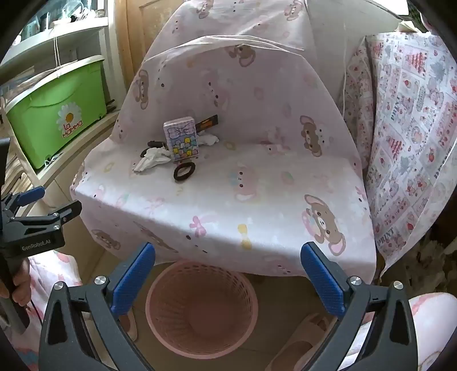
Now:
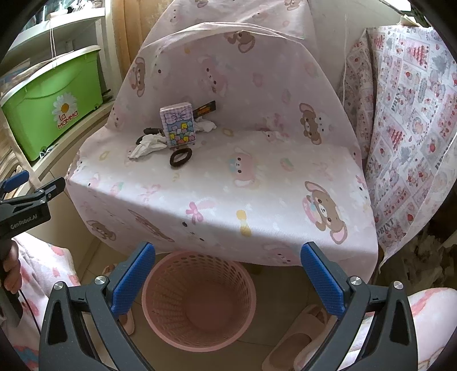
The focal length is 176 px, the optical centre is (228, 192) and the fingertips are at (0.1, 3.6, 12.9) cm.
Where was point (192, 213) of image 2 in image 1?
[195, 227]
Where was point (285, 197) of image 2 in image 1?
[284, 211]
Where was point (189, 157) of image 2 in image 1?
[192, 171]
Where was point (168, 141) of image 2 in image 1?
[171, 155]
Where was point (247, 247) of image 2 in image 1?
[248, 259]
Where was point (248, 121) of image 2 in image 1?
[250, 135]
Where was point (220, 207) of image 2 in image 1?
[222, 222]
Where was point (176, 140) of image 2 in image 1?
[179, 154]
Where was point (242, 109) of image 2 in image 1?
[244, 122]
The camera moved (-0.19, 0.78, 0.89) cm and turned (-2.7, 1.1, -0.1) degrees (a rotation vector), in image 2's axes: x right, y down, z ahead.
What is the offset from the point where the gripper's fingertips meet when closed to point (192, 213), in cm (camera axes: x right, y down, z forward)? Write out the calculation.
In image 1: (195, 227)
Lens distortion: small
Corrected for the turn = (195, 227) rotated by (2.7, -1.1, 0.1) degrees = (192, 219)
Parallax in y = 219 - 213 = 6 px, too small to triangulate
Depth ≈ 20.2 cm
Right of the camera = (x - centre x) * depth / focal length = (192 - 228) * 20.2 / 176 = -4.1 cm
Down from the camera = (y - centre y) * depth / focal length = (213 - 192) * 20.2 / 176 = 2.4 cm
From the fingertips = (right, down, depth) - fingertips = (-4.1, 2.4, 20.2) - (0.1, 3.6, 12.9) = (-4.2, -1.2, 7.3) cm
Between the fingers? no
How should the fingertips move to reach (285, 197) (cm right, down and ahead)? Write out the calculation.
In image 1: (284, 211)
Lens distortion: small
Corrected for the turn = (284, 211) rotated by (2.7, -1.1, 0.1) degrees = (280, 203)
Parallax in y = 203 - 197 = 6 px, too small to triangulate
Depth ≈ 21.7 cm
Right of the camera ≈ 7.3 cm
Down from the camera ≈ 0.6 cm
From the fingertips = (right, down, depth) - fingertips = (7.3, 0.6, 21.7) - (0.1, 3.6, 12.9) = (7.2, -3.0, 8.8) cm
Between the fingers? no
